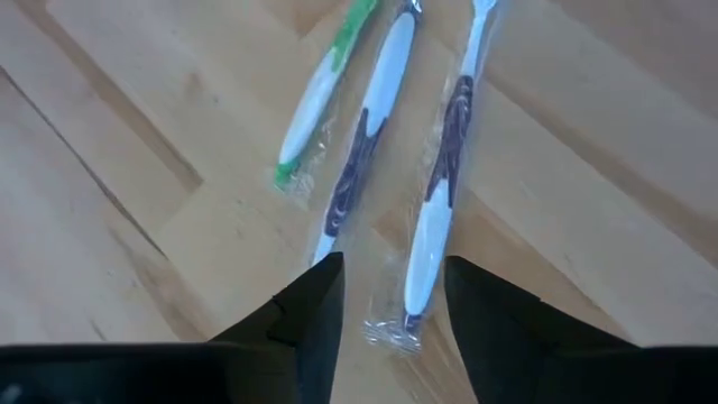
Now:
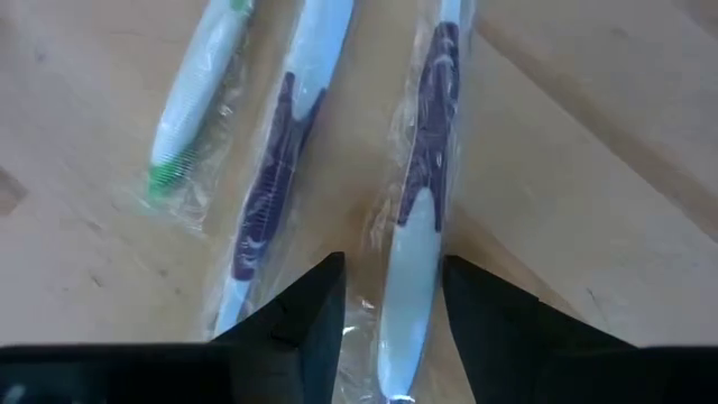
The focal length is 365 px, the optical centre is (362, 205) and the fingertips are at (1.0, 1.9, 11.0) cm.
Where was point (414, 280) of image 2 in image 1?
[433, 237]
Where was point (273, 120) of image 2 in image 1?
[354, 136]
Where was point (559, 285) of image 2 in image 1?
[545, 251]
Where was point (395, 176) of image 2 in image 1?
[425, 171]
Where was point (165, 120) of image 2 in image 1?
[289, 136]
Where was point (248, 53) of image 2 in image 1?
[340, 96]
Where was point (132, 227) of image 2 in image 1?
[265, 202]
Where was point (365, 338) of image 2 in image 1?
[397, 277]
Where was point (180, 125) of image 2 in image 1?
[297, 138]
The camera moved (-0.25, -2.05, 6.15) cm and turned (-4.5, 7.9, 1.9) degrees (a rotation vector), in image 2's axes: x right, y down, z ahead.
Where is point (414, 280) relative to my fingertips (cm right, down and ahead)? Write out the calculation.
Same point in image 1: (433, 237)
Lens distortion: small
With the camera's turn undone = (433, 237) rotated by (4.5, -7.9, -1.9) degrees = (382, 206)
Disparity in y = 206 - 280 = -74 px
Pixels from centre = 206 - 205 = 1 px
Depth = (focal length × move down - pixels from centre × move ahead) / disparity = (365 × (-2.05) - 1 × 6.15) / (-74) = (-748.25 - 6.15) / (-74) = -754.4 / (-74) = 10.2 cm
Right of the camera = (x - centre x) × depth / focal length = (414 - 362) × 10.2 / 365 = 1.5 cm
Down from the camera = (y - centre y) × depth / focal length = (280 - 205) × 10.2 / 365 = 2.1 cm
From the fingertips = (right, down, depth) - fingertips = (1.5, 2.1, 10.2) - (1.0, 1.9, 11.0) = (0.5, 0.2, -0.8) cm
If I closed now, would that point be between the fingertips? yes
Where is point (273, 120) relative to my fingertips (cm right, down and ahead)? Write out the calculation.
Same point in image 1: (354, 136)
Lens distortion: small
With the camera's turn undone = (354, 136) rotated by (4.5, -7.9, -1.9) degrees = (300, 106)
Disparity in x = 300 - 273 = 27 px
Pixels from centre = 300 - 362 = -62 px
Depth = (focal length × move right - pixels from centre × move ahead) / disparity = (365 × (-0.25) - (-62) × 6.15) / 27 = (-91.25 - (-381.3)) / 27 = 290.05 / 27 = 10.7 cm
Right of the camera = (x - centre x) × depth / focal length = (273 - 362) × 10.7 / 365 = -2.6 cm
Down from the camera = (y - centre y) × depth / focal length = (120 - 205) × 10.7 / 365 = -2.5 cm
From the fingertips = (right, down, depth) - fingertips = (-2.6, -2.5, 10.7) - (1.0, 1.9, 11.0) = (-3.6, -4.4, -0.3) cm
If I closed now, would that point be between the fingertips? no
